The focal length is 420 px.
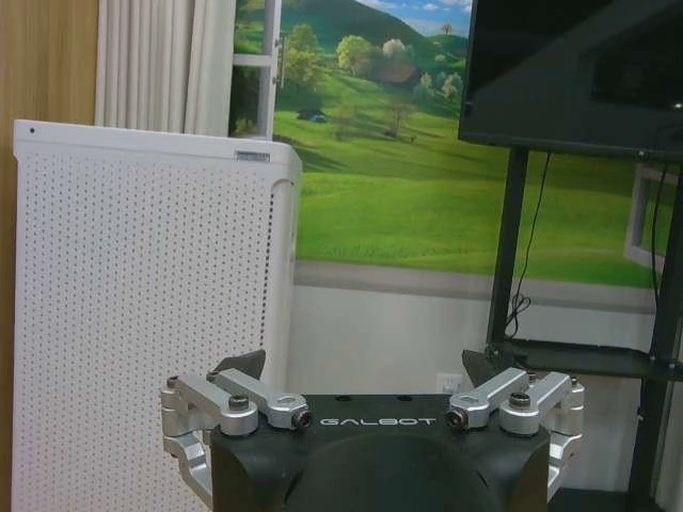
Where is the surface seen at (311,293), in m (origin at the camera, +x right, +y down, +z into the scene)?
(-0.103, 0.103, 1.381)

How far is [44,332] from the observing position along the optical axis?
0.875 meters

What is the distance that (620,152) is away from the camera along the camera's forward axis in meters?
1.078

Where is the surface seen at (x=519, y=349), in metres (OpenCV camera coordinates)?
(0.522, 0.256, 1.233)

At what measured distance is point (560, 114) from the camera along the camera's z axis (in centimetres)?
106.1

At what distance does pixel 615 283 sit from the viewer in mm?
1351

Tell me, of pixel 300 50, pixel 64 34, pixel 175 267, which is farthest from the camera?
pixel 300 50

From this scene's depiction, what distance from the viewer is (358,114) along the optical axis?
4.320ft

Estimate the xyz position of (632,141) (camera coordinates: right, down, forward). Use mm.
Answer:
(750, -314, 1073)

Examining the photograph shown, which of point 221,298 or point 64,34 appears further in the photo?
point 64,34

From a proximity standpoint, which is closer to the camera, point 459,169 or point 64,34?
point 64,34

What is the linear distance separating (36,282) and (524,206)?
1318 millimetres

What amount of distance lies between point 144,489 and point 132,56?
3.652ft

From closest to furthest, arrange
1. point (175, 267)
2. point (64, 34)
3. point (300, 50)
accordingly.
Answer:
point (175, 267)
point (64, 34)
point (300, 50)

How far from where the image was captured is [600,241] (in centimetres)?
133.8

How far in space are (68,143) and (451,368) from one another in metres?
1.225

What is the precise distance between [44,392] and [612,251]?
5.259 ft

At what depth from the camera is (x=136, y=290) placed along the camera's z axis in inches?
33.90

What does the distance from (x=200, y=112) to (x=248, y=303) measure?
630mm

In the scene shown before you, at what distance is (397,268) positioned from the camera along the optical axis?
136.5cm

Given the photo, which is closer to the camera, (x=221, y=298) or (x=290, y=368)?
(x=221, y=298)

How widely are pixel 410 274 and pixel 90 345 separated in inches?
35.69

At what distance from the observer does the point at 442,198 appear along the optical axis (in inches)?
52.66
